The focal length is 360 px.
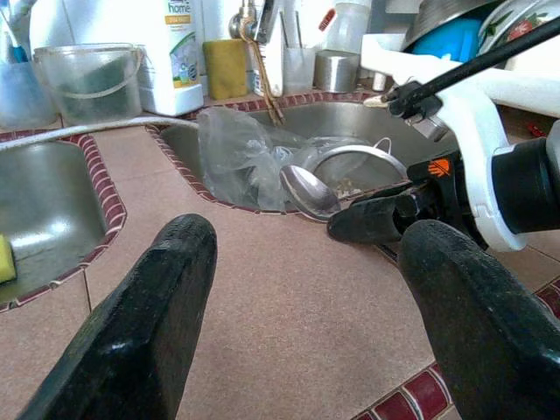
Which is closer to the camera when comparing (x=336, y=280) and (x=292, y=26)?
(x=336, y=280)

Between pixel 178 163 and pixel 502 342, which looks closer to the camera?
pixel 502 342

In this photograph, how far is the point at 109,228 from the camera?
10.69 inches

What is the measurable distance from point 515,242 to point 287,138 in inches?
19.23

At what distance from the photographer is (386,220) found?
213 millimetres

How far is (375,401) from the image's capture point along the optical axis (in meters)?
0.154

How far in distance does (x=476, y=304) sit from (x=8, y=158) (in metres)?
0.523

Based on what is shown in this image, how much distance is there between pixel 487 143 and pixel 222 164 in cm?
40.1

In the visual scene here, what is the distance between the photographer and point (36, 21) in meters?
0.462

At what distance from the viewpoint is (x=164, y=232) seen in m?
0.089

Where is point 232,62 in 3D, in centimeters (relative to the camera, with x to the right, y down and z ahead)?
(-8.5, -24.3, 59.0)

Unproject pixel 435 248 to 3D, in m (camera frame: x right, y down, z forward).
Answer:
(0.037, 0.010, 0.085)

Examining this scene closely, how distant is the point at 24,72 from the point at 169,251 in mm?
487

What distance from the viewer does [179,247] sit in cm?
8.0

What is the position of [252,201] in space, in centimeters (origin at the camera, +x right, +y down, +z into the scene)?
(-4.7, -0.8, 54.5)

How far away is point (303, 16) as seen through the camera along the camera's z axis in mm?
651

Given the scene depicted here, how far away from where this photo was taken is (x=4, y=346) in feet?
0.572

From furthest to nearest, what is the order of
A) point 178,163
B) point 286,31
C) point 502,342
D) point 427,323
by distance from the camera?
point 286,31 > point 178,163 > point 427,323 > point 502,342

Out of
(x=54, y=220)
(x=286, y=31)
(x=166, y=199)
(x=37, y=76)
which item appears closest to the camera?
(x=166, y=199)

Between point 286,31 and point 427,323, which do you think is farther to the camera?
point 286,31

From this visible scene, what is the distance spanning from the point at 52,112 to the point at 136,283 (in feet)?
1.637

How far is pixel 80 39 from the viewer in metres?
0.494

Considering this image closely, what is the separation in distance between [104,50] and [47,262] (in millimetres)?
283
